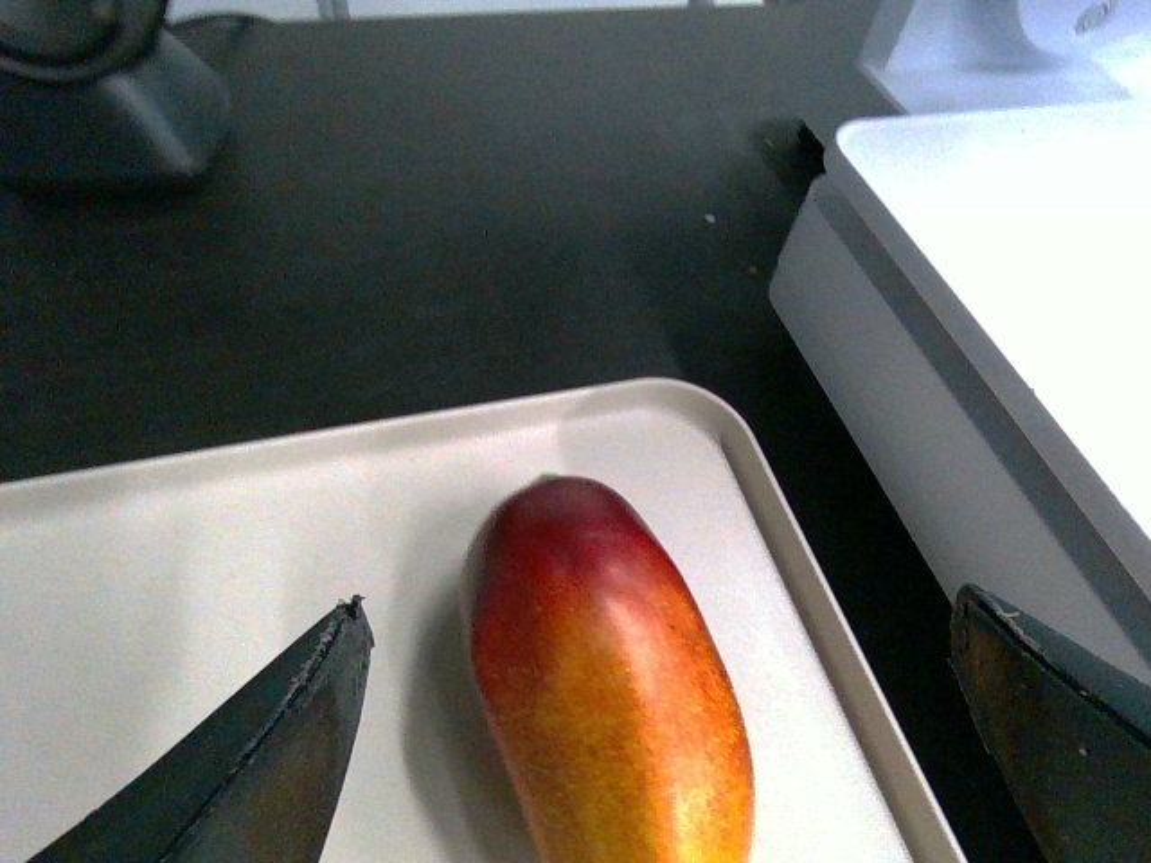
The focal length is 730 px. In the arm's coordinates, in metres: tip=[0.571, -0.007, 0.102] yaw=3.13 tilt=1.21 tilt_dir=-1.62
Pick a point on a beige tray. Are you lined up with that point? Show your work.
Beige tray: pixel (180, 594)
Where the gripper would land, going straight down: (608, 751)
Gap right in the picture ≈ -0.126 m
Gap up in the picture ≈ 0.060 m
Picture right, in the arm's axes = (cos(yaw), sin(yaw)) = (cos(3.13), sin(3.13)) = (-1.000, 0.012)
Picture up, in the arm's axes = (-sin(yaw), cos(yaw)) = (-0.012, -1.000)
Move = gap right × picture right + gap up × picture up = -0.126 × (-1.000, 0.012) + 0.060 × (-0.012, -1.000) = (0.125, -0.062) m
Target = tip + move = (0.571, -0.007) + (0.125, -0.062) = (0.696, -0.069) m
Length of the move = √(0.125² + (-0.062)²) = 0.140 m
Lined up (within 0.02 m)? 0.140 ≥ 0.02, so no
